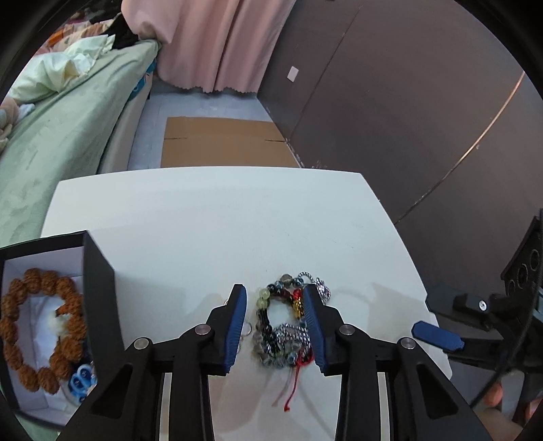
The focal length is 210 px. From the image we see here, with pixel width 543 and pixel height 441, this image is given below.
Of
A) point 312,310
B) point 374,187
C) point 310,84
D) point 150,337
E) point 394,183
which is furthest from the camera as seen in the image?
point 310,84

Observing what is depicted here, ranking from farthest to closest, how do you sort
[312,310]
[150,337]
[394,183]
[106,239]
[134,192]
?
[394,183] → [134,192] → [106,239] → [150,337] → [312,310]

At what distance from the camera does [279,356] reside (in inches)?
5.20

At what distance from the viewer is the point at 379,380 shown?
0.15m

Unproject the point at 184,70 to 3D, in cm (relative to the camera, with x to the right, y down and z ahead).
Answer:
(-57.5, -108.2, 94.8)

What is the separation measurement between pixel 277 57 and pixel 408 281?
4.944ft

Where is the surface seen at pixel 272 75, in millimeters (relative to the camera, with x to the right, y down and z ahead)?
(-7, -1107, 1126)

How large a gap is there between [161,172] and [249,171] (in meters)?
0.10

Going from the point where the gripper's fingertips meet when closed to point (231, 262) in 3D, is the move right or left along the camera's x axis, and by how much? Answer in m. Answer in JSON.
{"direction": "left", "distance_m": 0.033}

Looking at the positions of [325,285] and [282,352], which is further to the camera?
[325,285]

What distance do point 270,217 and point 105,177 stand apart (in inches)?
7.37

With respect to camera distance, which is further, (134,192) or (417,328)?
(134,192)

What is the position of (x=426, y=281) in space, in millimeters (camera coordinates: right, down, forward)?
(464, 136, 497)

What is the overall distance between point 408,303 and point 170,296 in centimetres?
25.0

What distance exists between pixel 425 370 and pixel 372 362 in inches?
0.85

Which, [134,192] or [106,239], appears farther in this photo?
[134,192]

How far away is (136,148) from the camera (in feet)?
2.46

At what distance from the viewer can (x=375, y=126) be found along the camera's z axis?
1.937 feet

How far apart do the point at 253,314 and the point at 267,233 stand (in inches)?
2.99

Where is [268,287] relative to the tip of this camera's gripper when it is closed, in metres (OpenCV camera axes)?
(-0.003, 0.004, 0.026)

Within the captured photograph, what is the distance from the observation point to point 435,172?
17.21 inches

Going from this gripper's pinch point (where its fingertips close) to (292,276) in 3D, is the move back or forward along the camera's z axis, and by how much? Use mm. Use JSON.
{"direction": "forward", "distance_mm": 50}

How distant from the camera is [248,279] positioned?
0.544 ft

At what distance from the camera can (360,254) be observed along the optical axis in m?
0.22

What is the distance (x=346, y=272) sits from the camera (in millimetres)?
201

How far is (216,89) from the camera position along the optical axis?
1.16 m

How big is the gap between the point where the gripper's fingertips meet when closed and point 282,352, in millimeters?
50
